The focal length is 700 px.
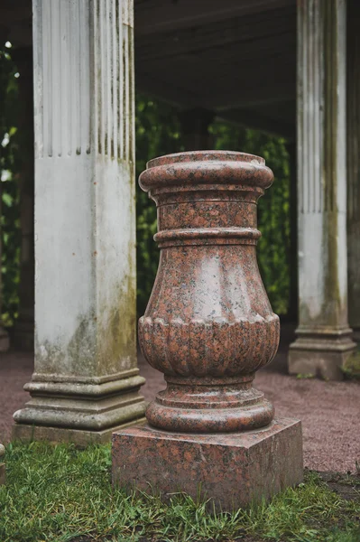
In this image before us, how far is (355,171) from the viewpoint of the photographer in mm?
7363

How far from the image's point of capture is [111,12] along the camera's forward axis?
3.98 metres

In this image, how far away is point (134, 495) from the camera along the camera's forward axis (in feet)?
9.12

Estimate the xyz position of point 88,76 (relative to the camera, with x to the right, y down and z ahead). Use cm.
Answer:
(-51, -108, 388)

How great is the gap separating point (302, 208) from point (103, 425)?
12.6 feet

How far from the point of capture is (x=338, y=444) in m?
4.06

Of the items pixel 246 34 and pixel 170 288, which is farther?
pixel 246 34

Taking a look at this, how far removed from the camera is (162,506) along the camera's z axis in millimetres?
2699

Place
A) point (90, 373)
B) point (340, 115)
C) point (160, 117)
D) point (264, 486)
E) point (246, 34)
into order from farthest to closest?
point (160, 117)
point (246, 34)
point (340, 115)
point (90, 373)
point (264, 486)

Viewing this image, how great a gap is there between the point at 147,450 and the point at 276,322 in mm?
752

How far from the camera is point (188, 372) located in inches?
111

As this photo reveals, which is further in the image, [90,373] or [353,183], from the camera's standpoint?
[353,183]

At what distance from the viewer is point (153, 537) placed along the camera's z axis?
245 cm

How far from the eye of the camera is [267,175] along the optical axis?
2965 millimetres

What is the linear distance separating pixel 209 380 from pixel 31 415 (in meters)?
1.49

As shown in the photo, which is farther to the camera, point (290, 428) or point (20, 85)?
point (20, 85)

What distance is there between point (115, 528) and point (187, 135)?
34.2ft

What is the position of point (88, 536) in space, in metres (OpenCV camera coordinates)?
(-0.32, 0.94, 2.48)

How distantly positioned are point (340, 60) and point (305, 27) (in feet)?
1.56

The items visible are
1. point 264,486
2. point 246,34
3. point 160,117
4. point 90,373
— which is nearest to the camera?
point 264,486

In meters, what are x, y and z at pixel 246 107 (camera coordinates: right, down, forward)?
(1.27, -3.09, 13.20)

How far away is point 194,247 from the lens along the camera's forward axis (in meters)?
2.87

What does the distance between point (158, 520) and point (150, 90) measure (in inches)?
377
